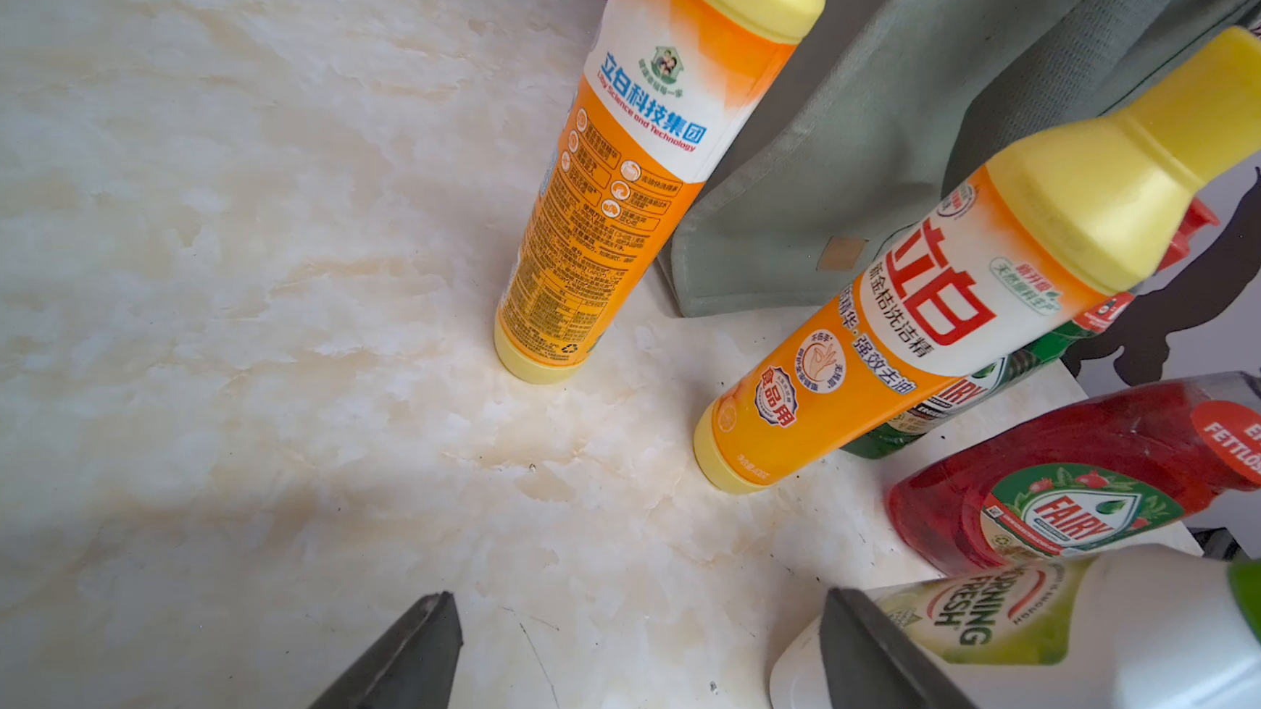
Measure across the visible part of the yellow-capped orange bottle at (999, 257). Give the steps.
True span ≈ 5.1 cm
Opposite edges: (960, 186), (1041, 333)
Span in pixels = √((1041 - 960)² + (333 - 186)²) = 168 px
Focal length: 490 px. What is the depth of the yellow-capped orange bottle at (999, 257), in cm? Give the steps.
Depth = focal length × true span / span in pixels = 490 × 5.1 / 168 = 14.9 cm
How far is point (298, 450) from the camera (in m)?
0.20
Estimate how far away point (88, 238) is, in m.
0.20
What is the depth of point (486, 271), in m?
0.28
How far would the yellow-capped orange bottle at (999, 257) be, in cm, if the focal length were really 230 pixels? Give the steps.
Depth = focal length × true span / span in pixels = 230 × 5.1 / 168 = 7.0 cm
